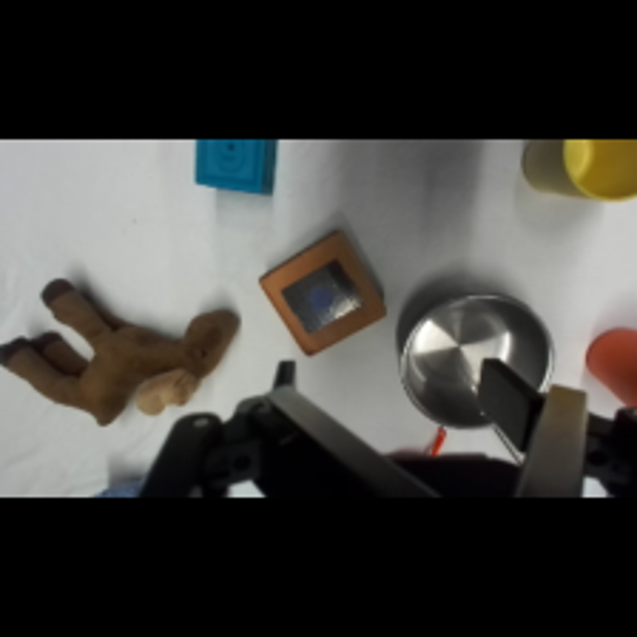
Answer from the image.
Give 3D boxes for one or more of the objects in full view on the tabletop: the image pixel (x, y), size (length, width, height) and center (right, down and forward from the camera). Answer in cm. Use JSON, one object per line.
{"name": "metal bowl", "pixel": [442, 359], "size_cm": [13.0, 11.0, 4.9], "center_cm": [14.6, 4.0, 33.2]}

